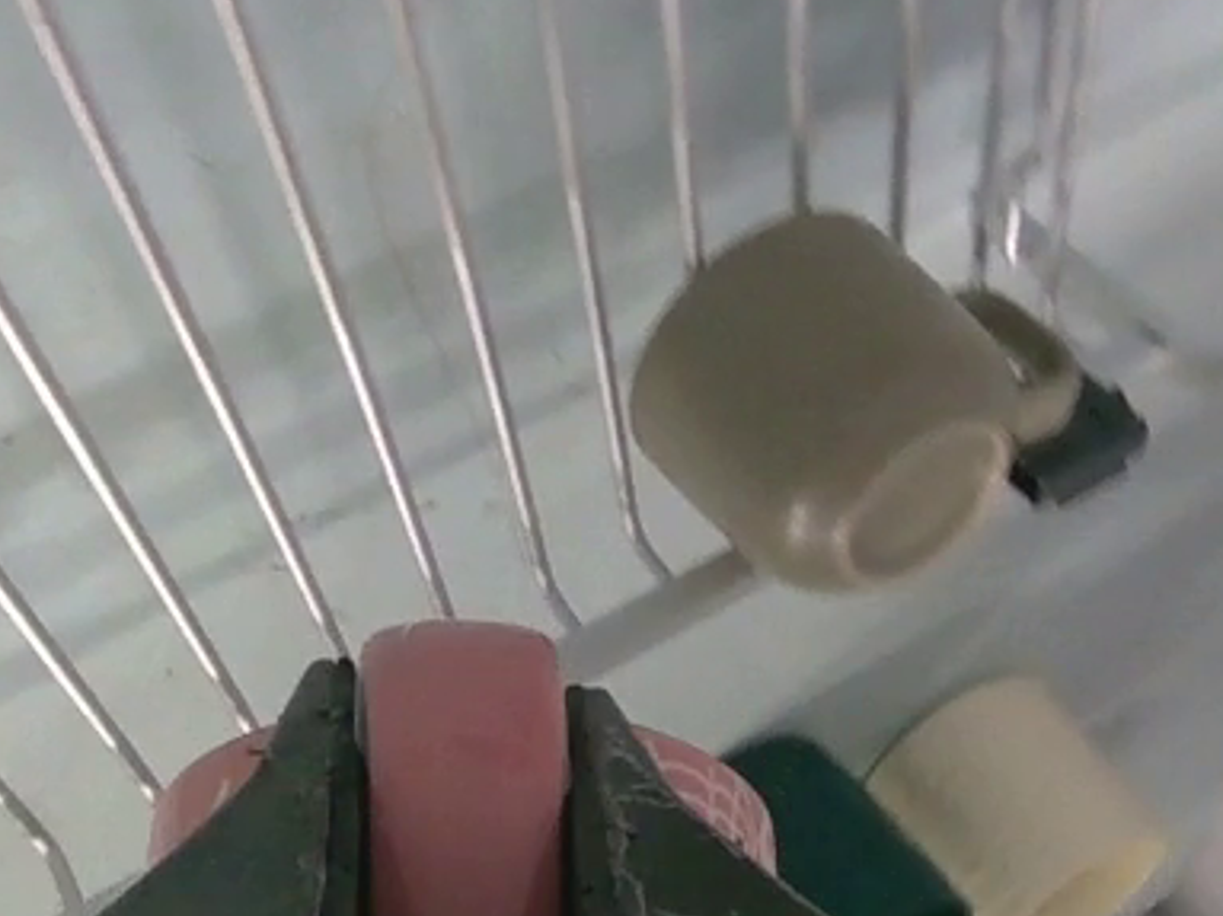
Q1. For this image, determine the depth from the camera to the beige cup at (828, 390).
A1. 24.5 centimetres

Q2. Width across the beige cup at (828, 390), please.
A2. 7.2 centimetres

